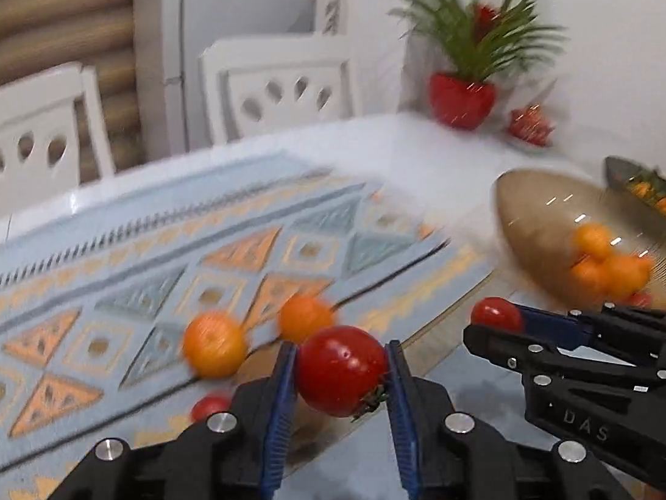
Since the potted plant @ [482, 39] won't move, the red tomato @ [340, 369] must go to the right in the image to meet it.
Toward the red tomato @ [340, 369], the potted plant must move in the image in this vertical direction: down.
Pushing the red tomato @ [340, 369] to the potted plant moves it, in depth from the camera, farther
